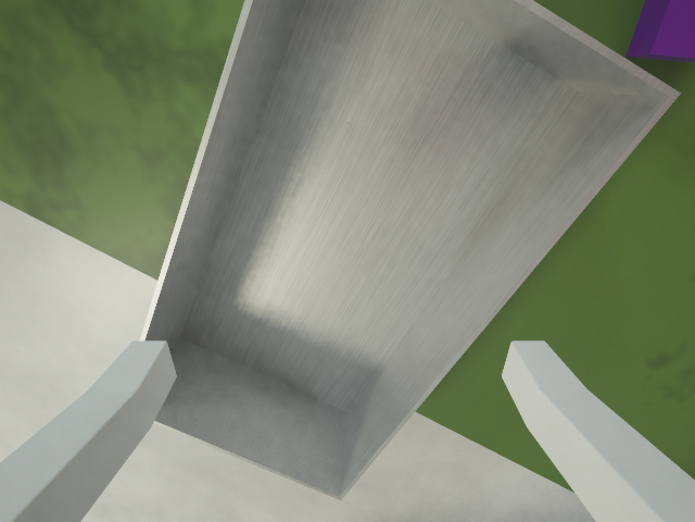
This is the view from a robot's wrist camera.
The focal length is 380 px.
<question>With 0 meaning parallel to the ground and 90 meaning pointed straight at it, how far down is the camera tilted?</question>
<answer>Approx. 64°.</answer>
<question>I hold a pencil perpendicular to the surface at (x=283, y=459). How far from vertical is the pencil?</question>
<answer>Approx. 90°.</answer>
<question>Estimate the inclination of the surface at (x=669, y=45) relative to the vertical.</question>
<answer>Approx. 90°.</answer>
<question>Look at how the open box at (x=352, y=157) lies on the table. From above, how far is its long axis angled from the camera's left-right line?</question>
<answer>Approx. 63°.</answer>
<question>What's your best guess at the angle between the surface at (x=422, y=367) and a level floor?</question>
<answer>Approx. 90°.</answer>
